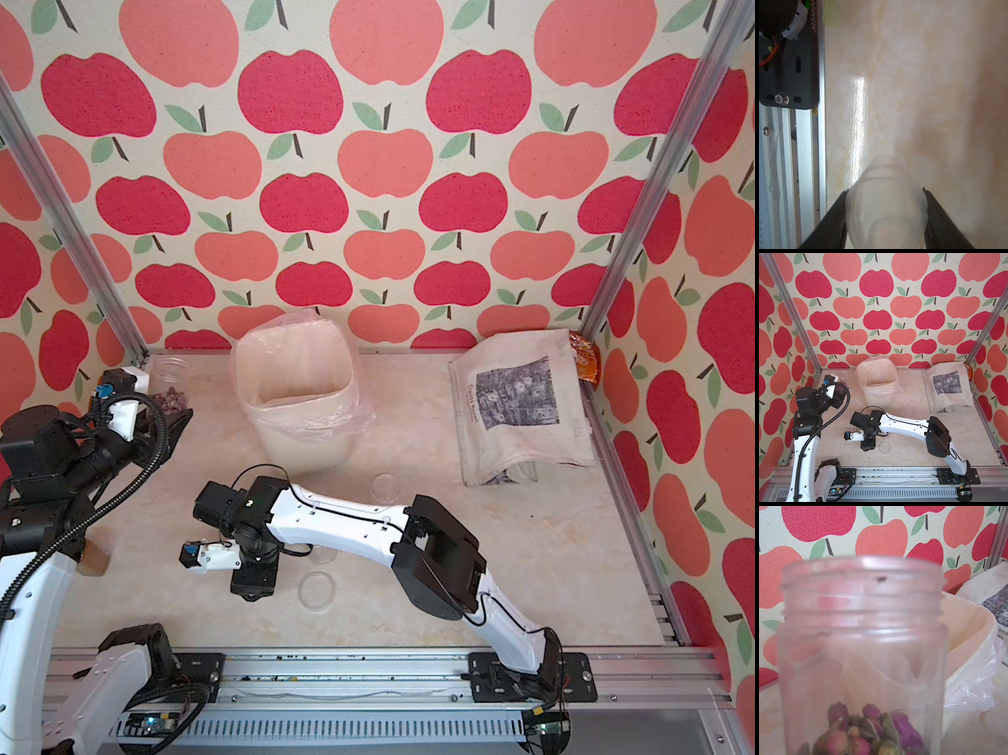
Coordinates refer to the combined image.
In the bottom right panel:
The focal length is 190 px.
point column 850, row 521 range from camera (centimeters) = 51.8
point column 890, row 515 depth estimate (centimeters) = 57.7
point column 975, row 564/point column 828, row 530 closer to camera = point column 828, row 530
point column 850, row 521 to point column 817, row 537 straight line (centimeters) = 10.0
